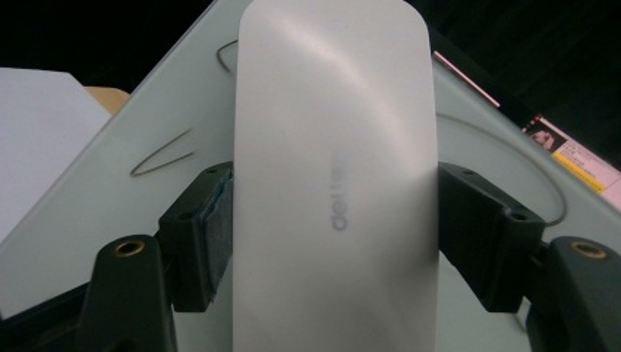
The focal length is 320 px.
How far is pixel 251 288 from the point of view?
0.091m

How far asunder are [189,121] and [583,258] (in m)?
0.134

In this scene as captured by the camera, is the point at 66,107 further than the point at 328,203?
Yes

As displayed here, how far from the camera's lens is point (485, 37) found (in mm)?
1574

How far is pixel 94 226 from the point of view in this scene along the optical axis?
135 mm

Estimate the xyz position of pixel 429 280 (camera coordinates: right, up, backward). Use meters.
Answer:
(0.035, -0.030, -0.091)

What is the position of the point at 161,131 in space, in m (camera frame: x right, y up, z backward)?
(-0.063, 0.019, -0.135)

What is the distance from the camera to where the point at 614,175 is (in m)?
1.180

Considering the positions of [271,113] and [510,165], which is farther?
[510,165]

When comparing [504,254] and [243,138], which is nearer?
[504,254]

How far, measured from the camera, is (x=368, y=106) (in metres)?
0.095

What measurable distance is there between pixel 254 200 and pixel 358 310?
4.3 cm

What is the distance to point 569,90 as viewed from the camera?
4.984ft

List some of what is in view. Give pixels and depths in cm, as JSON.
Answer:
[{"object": "board", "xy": [110, 191], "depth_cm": 13.6}, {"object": "white rounded eraser", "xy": [333, 169], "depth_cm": 9.3}]

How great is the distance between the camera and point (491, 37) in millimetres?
1566

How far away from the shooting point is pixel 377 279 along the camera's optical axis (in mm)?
91

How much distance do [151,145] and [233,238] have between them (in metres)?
0.070

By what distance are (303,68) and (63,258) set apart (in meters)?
0.130
